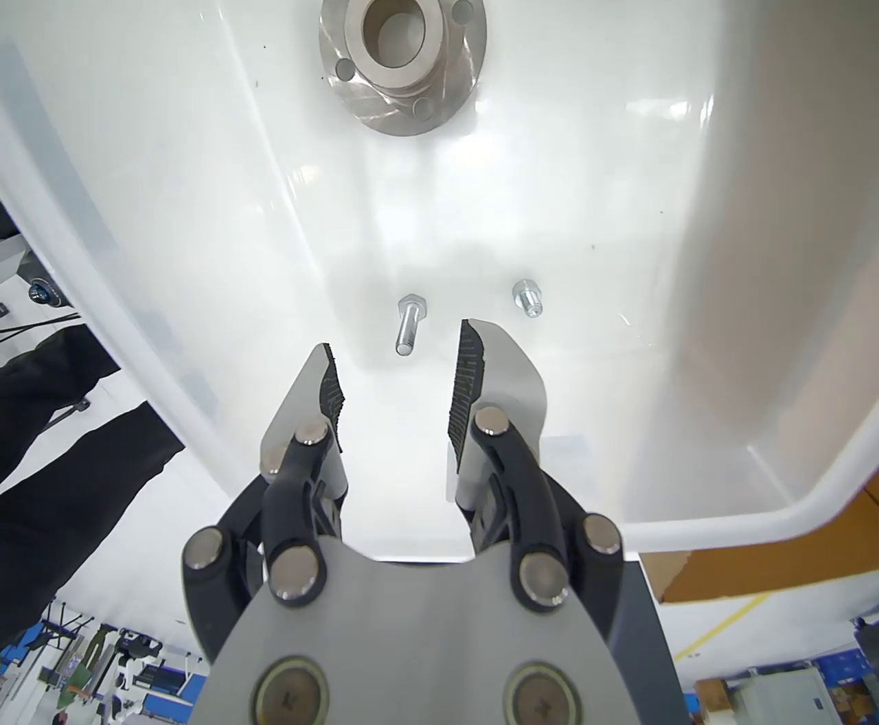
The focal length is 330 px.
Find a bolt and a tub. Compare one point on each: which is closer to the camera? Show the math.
Bolt: pixel (409, 321), depth ≈ 16.4 cm
Tub: pixel (755, 525), depth ≈ 10.0 cm
Compare the depths: 10.0 < 16.4
Answer: tub
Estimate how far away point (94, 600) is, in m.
3.823
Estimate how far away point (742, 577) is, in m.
0.206
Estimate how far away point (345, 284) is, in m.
0.169
